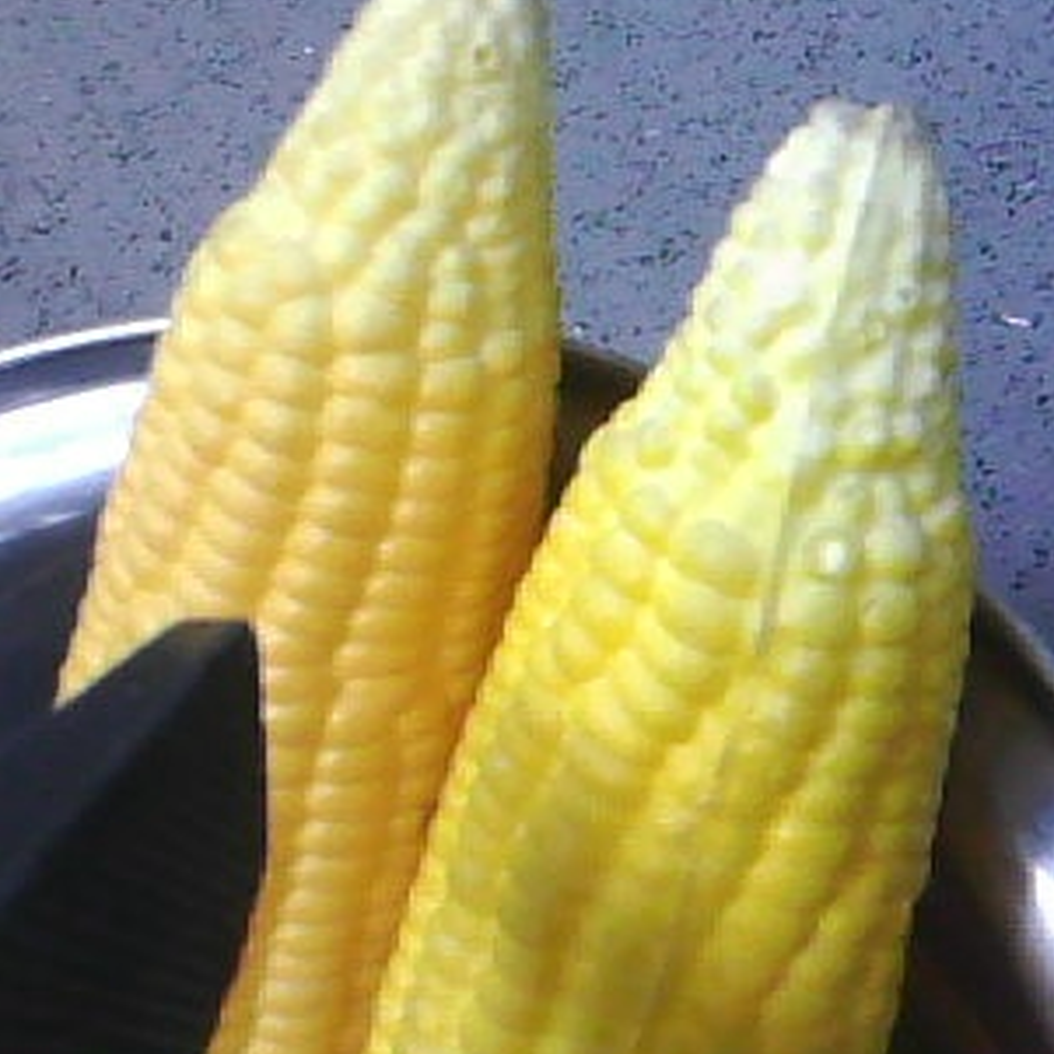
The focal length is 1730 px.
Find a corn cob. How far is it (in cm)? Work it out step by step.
Position in the image: (334, 477)
Opposite edges: (110, 501), (496, 629)
Apparent size = √((496 - 110)² + (629 - 501)²) = 407 px
Actual size ≈ 4.2 cm
Depth = focal length · actual size / apparent size = 1730 · 4.2 / 407 = 17.9 cm
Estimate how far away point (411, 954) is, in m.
0.165
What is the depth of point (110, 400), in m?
0.216
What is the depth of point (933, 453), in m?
0.152
